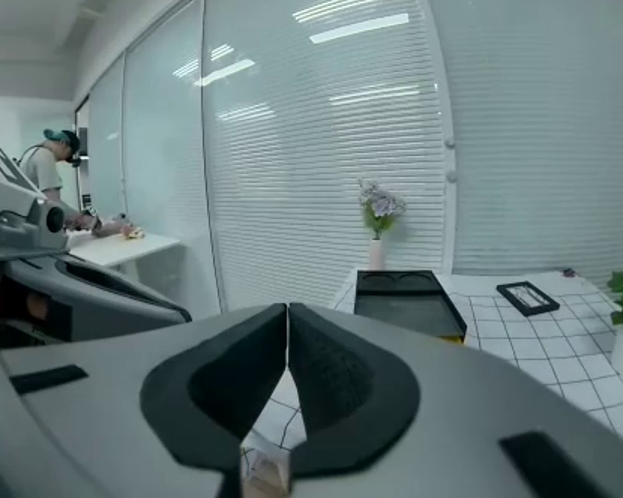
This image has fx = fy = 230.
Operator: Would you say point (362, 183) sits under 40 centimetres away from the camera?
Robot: No.
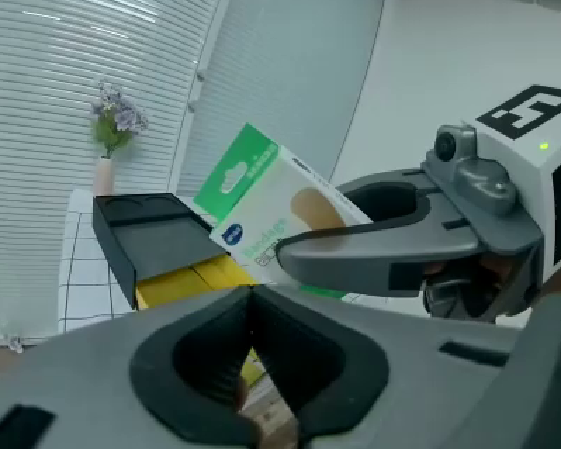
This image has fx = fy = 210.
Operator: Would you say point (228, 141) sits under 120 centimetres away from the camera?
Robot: Yes.
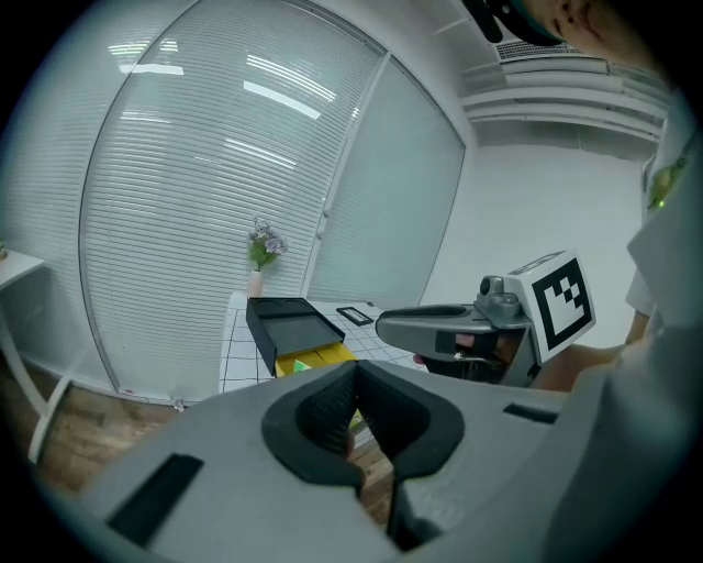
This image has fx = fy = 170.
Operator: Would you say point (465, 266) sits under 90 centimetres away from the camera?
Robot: No.
